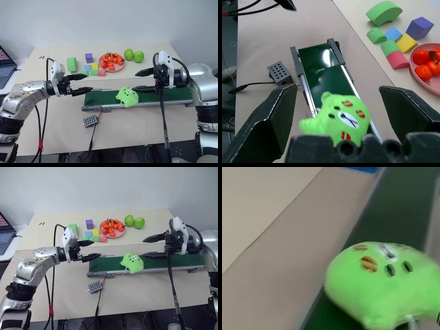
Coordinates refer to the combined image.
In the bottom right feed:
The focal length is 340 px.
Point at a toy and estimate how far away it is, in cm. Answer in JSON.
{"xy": [387, 287], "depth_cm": 25.2}
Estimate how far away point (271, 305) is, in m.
0.382
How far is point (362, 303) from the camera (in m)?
0.253
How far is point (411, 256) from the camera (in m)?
0.270
